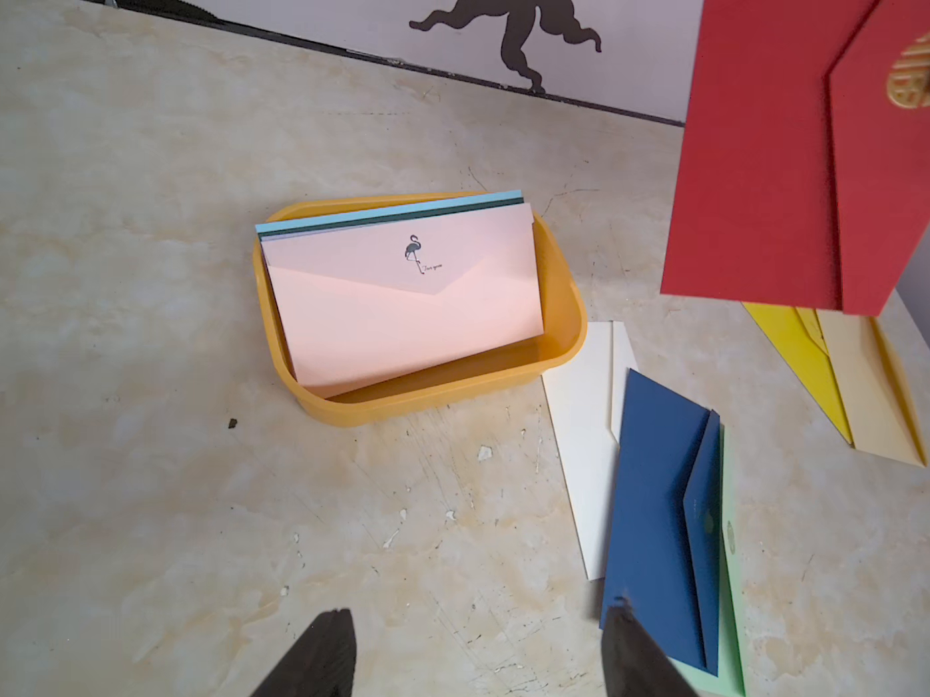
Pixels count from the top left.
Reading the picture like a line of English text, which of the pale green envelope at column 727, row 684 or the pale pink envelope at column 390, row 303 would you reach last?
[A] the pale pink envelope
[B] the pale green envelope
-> B
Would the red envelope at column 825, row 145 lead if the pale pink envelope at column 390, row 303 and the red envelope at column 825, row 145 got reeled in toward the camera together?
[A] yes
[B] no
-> A
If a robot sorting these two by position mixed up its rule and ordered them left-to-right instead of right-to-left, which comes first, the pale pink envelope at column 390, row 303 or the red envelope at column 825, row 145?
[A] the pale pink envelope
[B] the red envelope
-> A
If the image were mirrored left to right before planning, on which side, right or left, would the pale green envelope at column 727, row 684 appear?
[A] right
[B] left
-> B
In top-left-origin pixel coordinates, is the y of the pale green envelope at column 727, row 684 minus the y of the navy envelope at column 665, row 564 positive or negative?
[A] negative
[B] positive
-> B
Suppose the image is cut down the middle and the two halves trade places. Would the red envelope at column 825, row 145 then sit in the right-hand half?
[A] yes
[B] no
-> B
